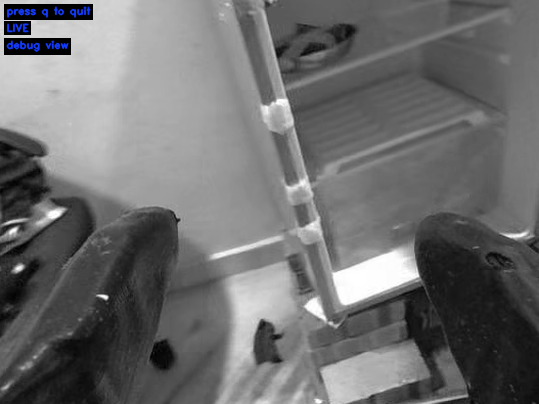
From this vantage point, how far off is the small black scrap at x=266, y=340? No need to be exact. Approximately 103 cm
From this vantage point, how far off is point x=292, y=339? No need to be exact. Approximately 102 cm
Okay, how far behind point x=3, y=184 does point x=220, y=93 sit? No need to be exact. Approximately 17 cm
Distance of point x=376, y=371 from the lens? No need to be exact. Approximately 83 cm
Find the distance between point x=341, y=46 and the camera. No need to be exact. Approximately 64 cm
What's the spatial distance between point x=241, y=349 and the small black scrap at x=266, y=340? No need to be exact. Approximately 7 cm
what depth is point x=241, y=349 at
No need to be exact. Approximately 104 cm
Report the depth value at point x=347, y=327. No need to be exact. Approximately 82 cm
